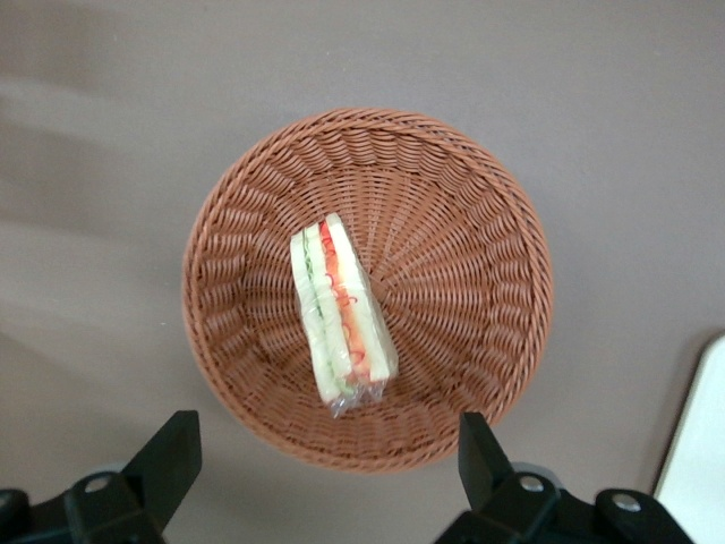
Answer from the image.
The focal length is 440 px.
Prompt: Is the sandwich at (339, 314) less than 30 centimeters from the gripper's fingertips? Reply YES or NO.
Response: YES.

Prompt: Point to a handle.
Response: I can't spot any handle.

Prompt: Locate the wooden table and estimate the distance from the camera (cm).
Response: I'd need a view that shows the wooden table, and this one doesn't.

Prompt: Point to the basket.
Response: (476, 285)

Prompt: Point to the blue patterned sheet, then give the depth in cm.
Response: I can't spot any blue patterned sheet.

